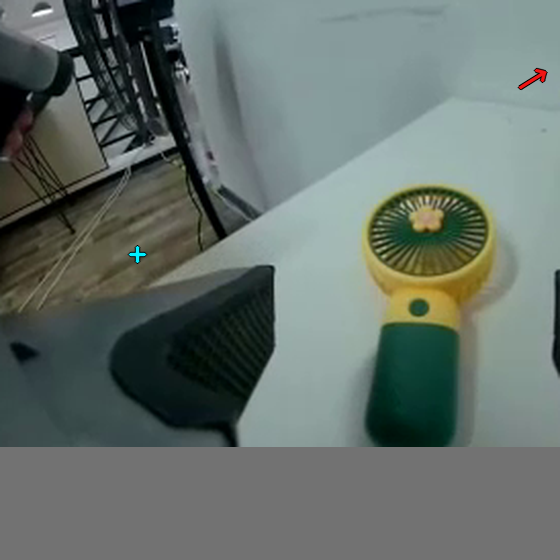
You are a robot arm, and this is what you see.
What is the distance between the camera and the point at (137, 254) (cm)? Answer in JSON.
{"value_cm": 165.3}

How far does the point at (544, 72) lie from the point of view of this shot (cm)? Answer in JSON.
{"value_cm": 25.0}

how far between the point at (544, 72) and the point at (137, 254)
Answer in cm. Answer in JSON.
{"value_cm": 176.3}

